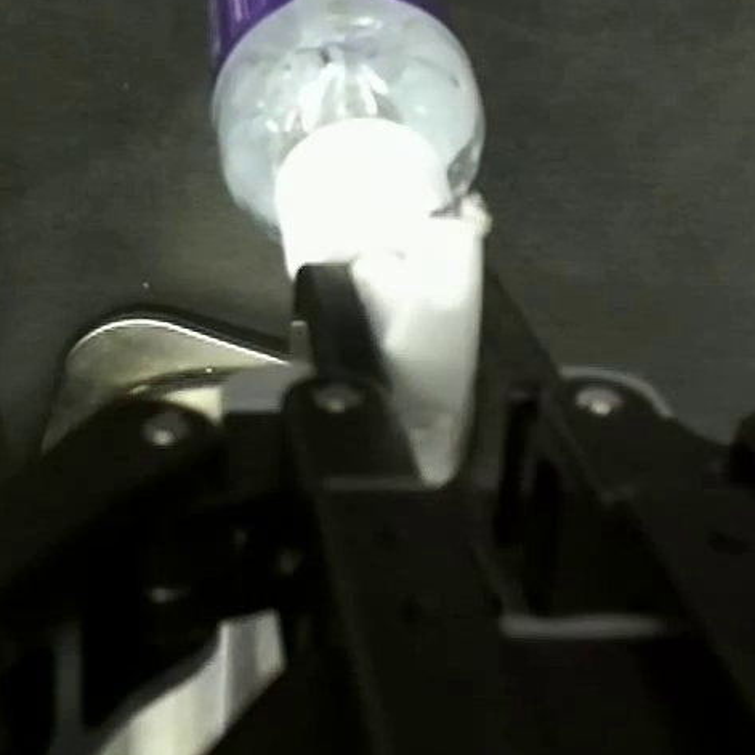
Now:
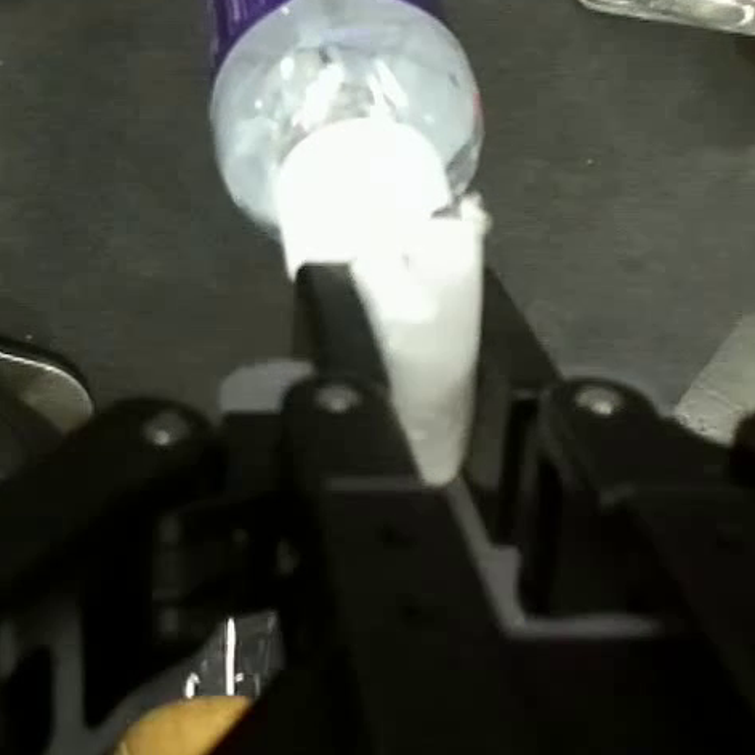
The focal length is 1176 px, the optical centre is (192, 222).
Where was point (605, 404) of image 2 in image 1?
on the gripper
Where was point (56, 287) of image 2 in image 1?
hidden
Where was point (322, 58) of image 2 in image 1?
moved
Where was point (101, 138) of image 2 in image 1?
[512, 109]
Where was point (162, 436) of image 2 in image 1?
on the gripper
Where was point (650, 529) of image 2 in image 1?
on the gripper
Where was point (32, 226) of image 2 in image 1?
hidden
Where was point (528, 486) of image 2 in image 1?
on the gripper
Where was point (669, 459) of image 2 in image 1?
on the gripper
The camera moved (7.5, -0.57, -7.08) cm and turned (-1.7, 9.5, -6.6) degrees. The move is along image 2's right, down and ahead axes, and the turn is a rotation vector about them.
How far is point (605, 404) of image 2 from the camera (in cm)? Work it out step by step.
In image 1: it moves with the camera, so can't triangulate
Depth by eye ≈ 12.7 cm
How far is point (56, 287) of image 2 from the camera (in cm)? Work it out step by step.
In image 1: hidden, so can't triangulate
Depth by eye ≈ 48.1 cm
